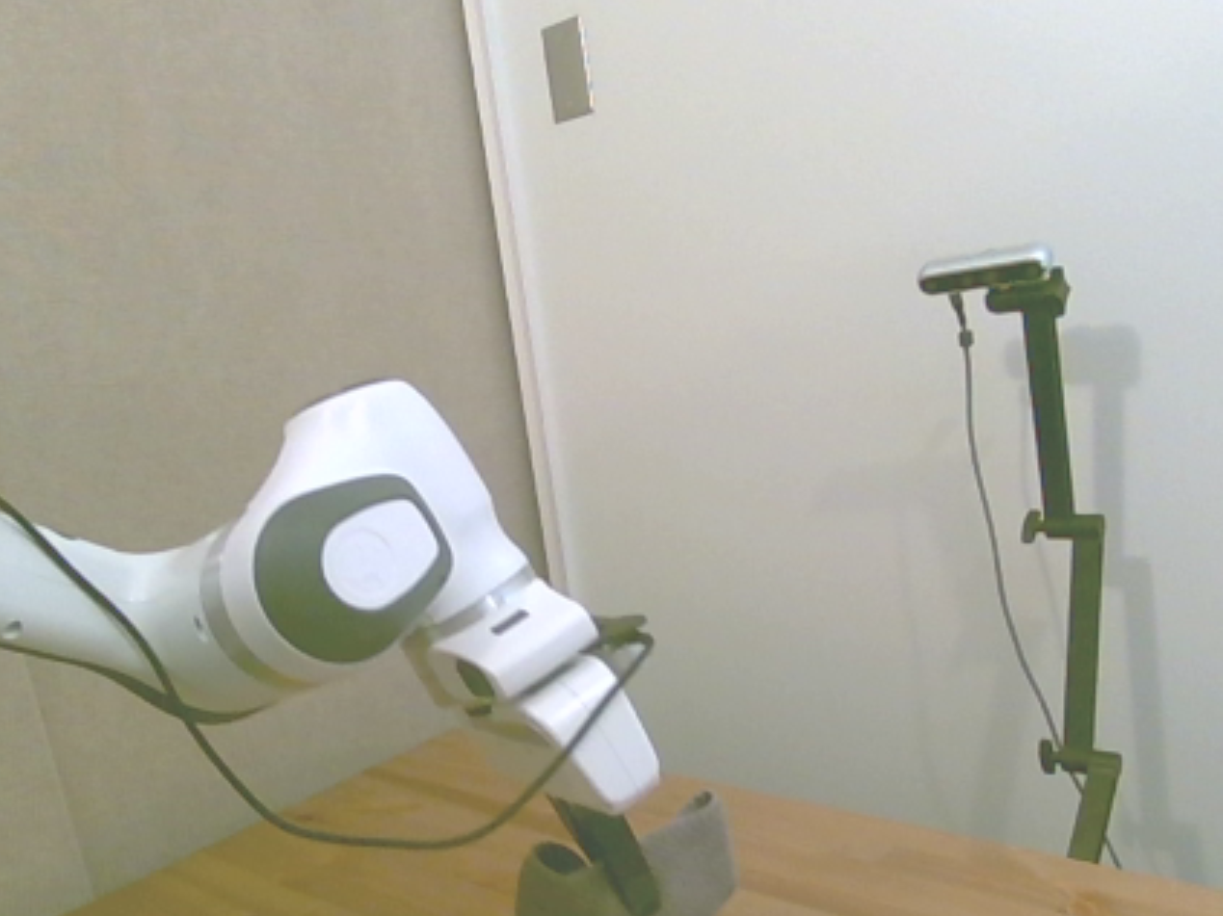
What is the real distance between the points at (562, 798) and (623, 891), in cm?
6.7
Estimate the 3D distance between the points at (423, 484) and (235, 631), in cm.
12.5
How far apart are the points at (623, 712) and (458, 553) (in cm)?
12.4
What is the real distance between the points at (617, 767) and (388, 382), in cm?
23.9
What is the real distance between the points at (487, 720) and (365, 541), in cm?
18.9
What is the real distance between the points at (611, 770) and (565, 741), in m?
0.029
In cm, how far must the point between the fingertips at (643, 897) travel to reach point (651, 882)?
1.3
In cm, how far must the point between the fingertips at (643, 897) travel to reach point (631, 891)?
1.6
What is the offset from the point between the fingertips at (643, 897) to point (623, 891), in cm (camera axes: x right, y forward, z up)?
-1.2, -1.6, 0.8
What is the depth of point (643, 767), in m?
0.595
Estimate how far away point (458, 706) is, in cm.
72.9
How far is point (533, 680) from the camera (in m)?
0.590
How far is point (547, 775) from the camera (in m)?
0.650
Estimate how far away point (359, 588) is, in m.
0.540
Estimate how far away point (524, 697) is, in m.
0.582
